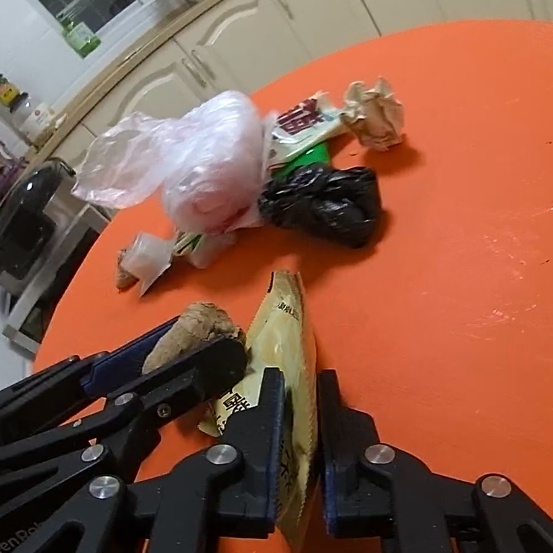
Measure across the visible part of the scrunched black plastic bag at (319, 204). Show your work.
Real size ≈ 3.4 cm
Opposite edges: (311, 235), (331, 166)
Size in the image = √((331 - 311)² + (235 - 166)²) = 72 px
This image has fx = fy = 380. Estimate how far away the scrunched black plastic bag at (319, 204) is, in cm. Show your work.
Distance from the camera = focal length · real size / size in the image = 380 · 3.4 / 72 = 17.9 cm
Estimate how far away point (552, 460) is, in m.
0.082
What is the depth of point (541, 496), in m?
0.078
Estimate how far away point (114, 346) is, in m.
0.231
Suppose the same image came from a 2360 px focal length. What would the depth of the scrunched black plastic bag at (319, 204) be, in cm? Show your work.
Distance from the camera = focal length · real size / size in the image = 2360 · 3.4 / 72 = 111.4 cm
